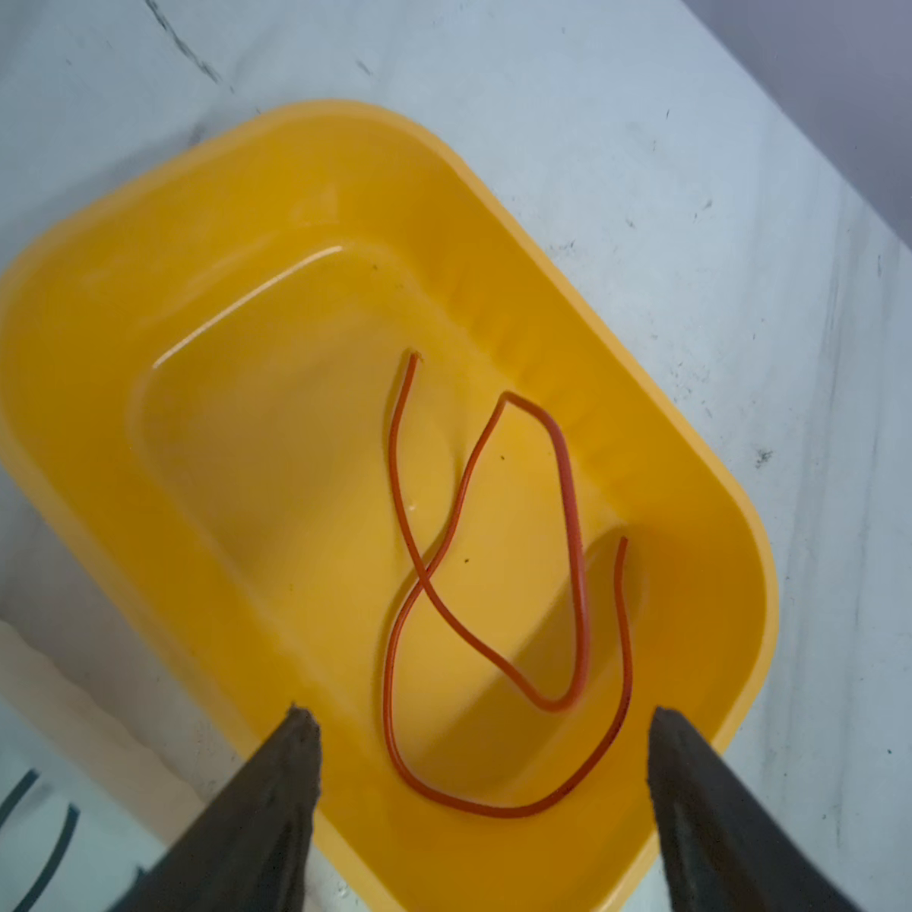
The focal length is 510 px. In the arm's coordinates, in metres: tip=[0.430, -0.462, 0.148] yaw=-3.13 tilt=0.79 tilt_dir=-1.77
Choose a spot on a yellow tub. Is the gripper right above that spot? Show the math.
Yellow tub: at (90, 317)
Going straight down, the gripper lands at: (425, 680)
Error right in the picture ≈ -0.115 m
Error up in the picture ≈ 0.108 m
Picture right, in the arm's axes = (cos(yaw), sin(yaw)) = (cos(-3.13), sin(-3.13)) = (-1.000, -0.012)
Picture up, in the arm's axes = (-sin(yaw), cos(yaw)) = (0.012, -1.000)
Move = error right × picture right + error up × picture up = -0.115 × (-1.000, -0.012) + 0.108 × (0.012, -1.000) = (0.116, -0.107) m
New position = tip + move = (0.430, -0.462) + (0.116, -0.107) = (0.546, -0.569) m
Length of the move = √(0.116² + (-0.107)²) = 0.158 m
Lined up (within 0.02 m)? 0.158 ≥ 0.02, so no
